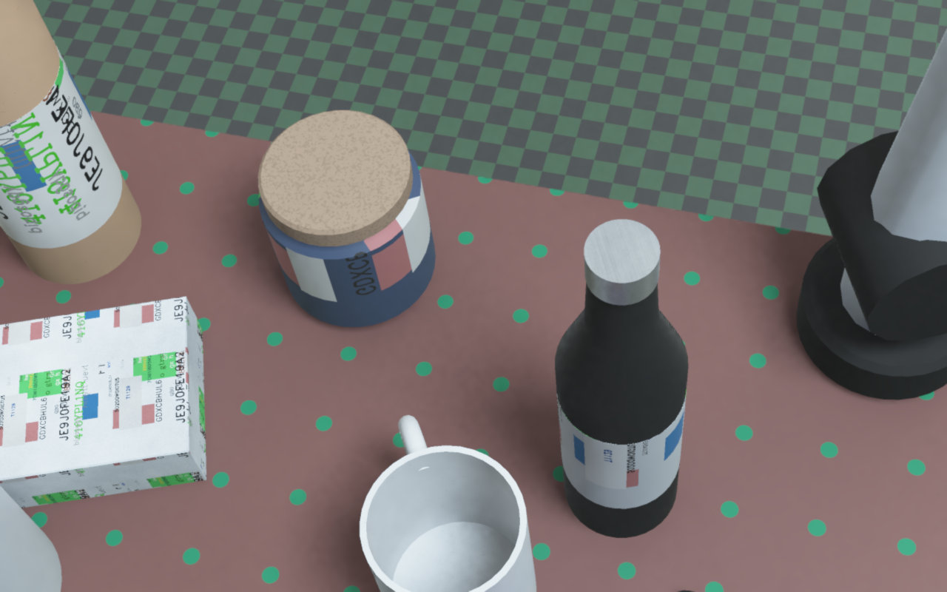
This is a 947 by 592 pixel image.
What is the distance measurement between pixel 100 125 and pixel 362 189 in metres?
0.25

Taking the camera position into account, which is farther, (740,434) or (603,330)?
(740,434)

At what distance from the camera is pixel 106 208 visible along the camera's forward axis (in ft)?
2.68

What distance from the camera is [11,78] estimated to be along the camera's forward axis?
27.73 inches

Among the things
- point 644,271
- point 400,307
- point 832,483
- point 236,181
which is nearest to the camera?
point 644,271

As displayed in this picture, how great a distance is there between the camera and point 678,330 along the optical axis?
31.44 inches

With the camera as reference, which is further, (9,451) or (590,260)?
(9,451)

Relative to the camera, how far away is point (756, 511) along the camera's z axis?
29.09 inches

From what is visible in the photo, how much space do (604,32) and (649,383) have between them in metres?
1.17

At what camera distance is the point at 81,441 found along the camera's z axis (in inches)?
29.58

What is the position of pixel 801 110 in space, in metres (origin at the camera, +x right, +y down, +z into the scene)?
(0.381, -0.215, 1.634)

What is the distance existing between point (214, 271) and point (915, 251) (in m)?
0.41

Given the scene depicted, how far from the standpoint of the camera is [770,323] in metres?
0.80

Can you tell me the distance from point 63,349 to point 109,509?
92 mm

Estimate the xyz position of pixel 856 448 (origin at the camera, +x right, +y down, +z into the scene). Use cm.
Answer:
(20.4, 8.1, 75.2)

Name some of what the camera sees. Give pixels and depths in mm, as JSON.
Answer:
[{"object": "mug", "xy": [446, 522], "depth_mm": 745}, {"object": "bottle", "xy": [621, 388], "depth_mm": 607}]

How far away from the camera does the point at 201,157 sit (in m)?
0.89

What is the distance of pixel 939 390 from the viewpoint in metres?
0.77
